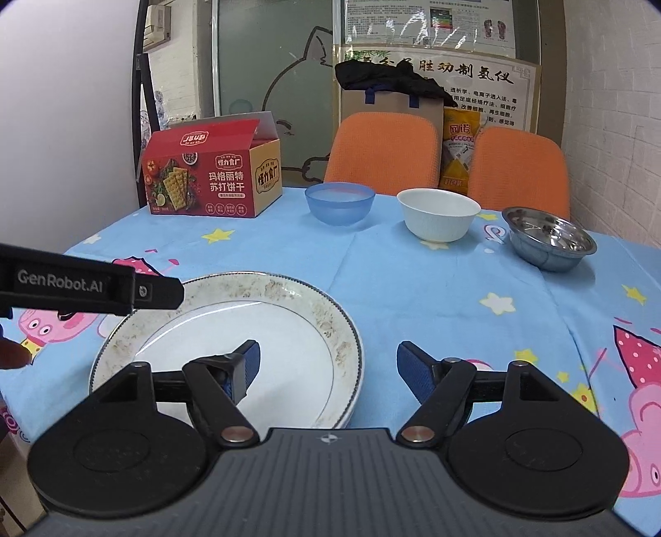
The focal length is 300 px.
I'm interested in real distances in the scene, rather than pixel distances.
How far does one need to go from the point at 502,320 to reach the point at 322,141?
1441 millimetres

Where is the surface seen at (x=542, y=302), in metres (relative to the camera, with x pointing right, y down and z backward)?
(0.223, 0.036, -0.268)

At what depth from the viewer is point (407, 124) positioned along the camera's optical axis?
0.88 m

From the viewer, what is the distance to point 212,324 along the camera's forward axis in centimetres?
22.2

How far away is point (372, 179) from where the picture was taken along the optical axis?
95.2cm

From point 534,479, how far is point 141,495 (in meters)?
0.07

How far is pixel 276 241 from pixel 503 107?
51.04 inches

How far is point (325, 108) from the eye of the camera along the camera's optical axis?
1398mm

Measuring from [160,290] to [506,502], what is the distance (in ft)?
0.50

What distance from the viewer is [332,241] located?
0.40 meters

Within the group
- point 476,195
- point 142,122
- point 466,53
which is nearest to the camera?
point 142,122

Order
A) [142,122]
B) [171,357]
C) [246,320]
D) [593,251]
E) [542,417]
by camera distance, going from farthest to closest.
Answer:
[142,122] → [593,251] → [246,320] → [171,357] → [542,417]

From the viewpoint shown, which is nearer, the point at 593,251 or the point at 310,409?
the point at 310,409

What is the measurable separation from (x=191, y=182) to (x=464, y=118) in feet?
3.85

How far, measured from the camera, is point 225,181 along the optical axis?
0.45 meters

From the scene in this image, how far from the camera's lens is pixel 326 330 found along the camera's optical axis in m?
0.20

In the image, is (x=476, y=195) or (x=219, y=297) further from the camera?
(x=476, y=195)

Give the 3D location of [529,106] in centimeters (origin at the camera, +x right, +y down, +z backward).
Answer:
(90.0, -73.3, -103.7)

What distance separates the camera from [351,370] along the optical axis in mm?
146

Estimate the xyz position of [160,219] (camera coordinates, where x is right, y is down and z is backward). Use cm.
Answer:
(-30.1, -8.8, -48.4)

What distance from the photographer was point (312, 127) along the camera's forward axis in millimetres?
1469

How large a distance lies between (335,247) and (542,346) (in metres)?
0.26
